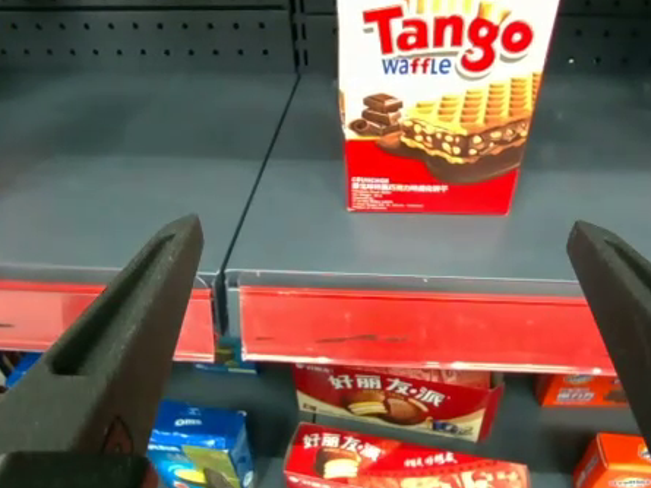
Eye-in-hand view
Is the surface at (x=543, y=420) farther from the camera than the surface at (x=130, y=183)? Write 1 for yes and 0 for no.

1

From the camera's point of view, which is nearer: the surface at (x=474, y=338) or the surface at (x=328, y=421)?

Out of the surface at (x=474, y=338) and the surface at (x=328, y=421), closest to the camera is the surface at (x=474, y=338).

Distance from the surface at (x=130, y=183) to the surface at (x=474, y=338) in centimeters?

The 3D distance between the surface at (x=474, y=338) and the surface at (x=130, y=183) comes to 25.1 cm.

What distance is the surface at (x=493, y=403) from the camera at in centimeters?

The surface at (x=493, y=403) appears at a camera distance of 56.1 cm.

